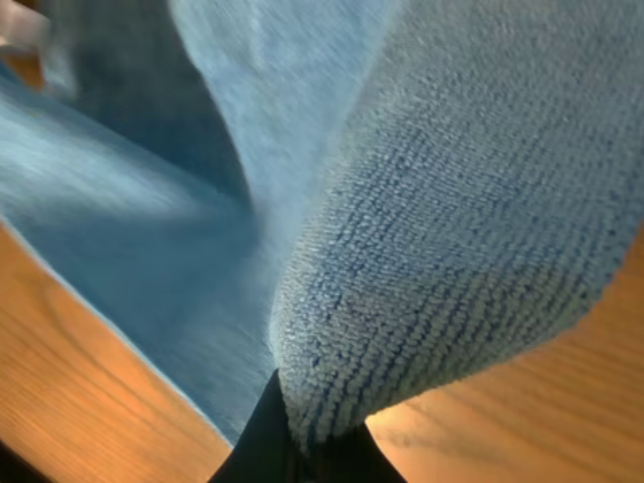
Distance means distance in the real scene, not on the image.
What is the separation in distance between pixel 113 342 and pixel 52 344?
61 millimetres

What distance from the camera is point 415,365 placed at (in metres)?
0.075

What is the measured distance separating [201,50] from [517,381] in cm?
19.5

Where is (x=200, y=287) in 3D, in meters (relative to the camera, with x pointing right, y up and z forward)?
(-0.056, -0.021, 0.197)

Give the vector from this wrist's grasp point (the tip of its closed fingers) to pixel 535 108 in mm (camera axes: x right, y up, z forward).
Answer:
(54, 65, 6)

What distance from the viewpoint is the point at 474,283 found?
0.080 metres

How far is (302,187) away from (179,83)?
80 mm

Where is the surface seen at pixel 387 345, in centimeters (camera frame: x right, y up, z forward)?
(1.1, -1.7, 7.3)

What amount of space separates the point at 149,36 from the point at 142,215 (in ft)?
0.281

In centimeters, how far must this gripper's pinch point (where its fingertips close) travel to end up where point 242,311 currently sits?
10.1

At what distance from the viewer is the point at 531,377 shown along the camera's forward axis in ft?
0.574

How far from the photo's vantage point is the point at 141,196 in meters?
0.202

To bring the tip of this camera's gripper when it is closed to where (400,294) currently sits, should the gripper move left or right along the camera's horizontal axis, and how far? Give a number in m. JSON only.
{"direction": "right", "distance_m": 0.019}

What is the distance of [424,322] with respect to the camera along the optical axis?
0.248 ft

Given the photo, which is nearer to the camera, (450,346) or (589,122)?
(450,346)

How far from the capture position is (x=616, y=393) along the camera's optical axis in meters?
0.165

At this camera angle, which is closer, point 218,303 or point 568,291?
point 568,291

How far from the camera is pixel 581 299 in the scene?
8.7cm

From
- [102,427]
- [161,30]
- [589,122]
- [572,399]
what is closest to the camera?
[589,122]

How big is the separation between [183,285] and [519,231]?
0.503 feet

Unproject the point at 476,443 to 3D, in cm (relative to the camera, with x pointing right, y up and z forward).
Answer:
(6.6, -8.6, 18.9)

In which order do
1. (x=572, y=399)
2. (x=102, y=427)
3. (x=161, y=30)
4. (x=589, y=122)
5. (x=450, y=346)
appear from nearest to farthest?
(x=450, y=346) < (x=589, y=122) < (x=572, y=399) < (x=161, y=30) < (x=102, y=427)

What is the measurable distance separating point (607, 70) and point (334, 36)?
0.318 feet

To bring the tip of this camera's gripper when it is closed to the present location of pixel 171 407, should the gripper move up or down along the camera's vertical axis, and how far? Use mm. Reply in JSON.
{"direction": "down", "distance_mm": 65}

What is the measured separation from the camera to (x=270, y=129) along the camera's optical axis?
0.188 m

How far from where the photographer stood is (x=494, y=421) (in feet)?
0.605

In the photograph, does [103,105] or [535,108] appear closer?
[535,108]
